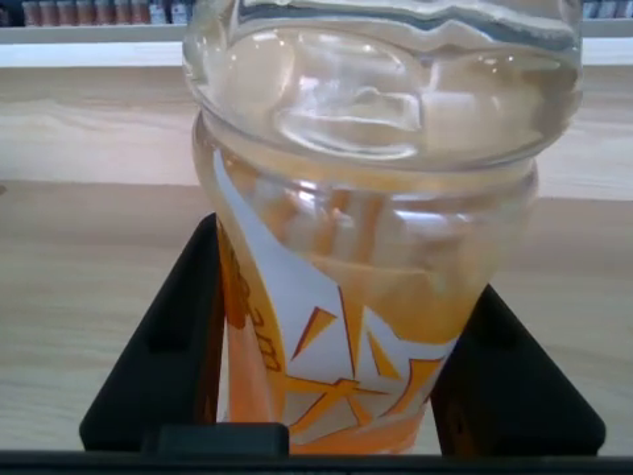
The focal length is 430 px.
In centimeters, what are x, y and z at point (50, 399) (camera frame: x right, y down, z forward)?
(-17.2, 10.5, 26.8)

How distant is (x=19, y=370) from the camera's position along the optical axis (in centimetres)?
28.7

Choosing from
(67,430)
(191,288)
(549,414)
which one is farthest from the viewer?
(67,430)

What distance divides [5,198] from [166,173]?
199mm

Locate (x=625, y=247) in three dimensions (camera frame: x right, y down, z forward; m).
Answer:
(0.282, 0.009, 0.414)

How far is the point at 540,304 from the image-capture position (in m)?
0.352

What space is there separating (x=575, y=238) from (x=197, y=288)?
427mm

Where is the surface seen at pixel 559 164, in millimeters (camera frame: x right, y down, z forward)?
(246, -75, 455)

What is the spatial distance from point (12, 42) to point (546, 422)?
18.25 inches

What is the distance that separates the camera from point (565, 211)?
460 millimetres

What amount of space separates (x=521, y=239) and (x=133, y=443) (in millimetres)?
422

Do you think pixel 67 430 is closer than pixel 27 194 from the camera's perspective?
Yes

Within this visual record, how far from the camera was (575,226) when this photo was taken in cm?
44.0

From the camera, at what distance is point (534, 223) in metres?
0.441

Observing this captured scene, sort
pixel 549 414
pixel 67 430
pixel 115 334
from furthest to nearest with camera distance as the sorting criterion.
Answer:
pixel 115 334
pixel 67 430
pixel 549 414

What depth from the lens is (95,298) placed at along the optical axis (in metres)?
0.349

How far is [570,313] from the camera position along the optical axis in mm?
345

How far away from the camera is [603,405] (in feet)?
0.914

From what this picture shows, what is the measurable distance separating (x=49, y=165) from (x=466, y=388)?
0.585 meters

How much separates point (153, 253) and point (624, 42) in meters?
0.397

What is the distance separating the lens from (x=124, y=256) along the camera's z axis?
0.399 m

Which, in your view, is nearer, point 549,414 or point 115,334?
point 549,414

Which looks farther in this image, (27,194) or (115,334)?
(27,194)
